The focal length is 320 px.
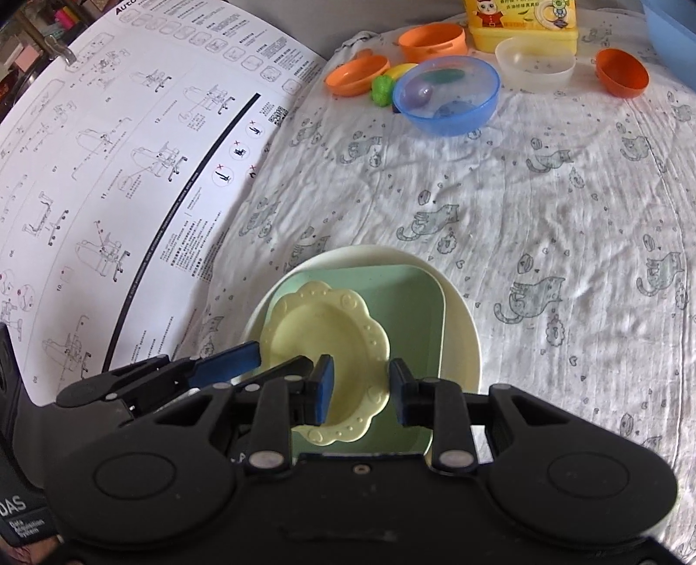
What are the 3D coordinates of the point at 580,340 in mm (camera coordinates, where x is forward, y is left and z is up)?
(169, -141, -34)

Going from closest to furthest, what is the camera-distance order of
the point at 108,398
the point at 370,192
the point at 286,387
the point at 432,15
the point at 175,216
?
the point at 286,387 < the point at 108,398 < the point at 370,192 < the point at 175,216 < the point at 432,15

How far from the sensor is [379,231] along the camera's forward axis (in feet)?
0.87

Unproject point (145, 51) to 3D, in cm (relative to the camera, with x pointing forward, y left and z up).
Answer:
(35.4, 37.7, 41.3)

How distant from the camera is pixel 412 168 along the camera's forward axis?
27.8 centimetres

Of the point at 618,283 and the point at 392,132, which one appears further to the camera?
the point at 392,132

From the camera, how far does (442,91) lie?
12.25 inches

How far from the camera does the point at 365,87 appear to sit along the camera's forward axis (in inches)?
14.02

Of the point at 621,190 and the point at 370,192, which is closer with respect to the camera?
the point at 621,190

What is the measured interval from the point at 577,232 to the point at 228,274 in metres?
0.33

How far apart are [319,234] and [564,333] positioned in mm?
220

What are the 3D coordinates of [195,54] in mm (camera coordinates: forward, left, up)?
(400, 286, 405)

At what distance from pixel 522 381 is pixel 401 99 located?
267 millimetres

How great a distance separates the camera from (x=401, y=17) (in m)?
0.43

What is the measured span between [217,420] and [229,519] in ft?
0.11

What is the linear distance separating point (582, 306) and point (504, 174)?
0.13 metres

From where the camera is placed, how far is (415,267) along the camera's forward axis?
0.22 m

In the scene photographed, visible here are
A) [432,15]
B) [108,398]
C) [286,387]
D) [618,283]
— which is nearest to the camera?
[286,387]

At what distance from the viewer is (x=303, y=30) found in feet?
1.66

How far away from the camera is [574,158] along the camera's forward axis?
21.9 cm

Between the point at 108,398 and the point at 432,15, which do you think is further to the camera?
the point at 432,15

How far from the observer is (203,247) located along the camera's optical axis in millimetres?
379

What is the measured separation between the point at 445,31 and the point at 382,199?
305 millimetres
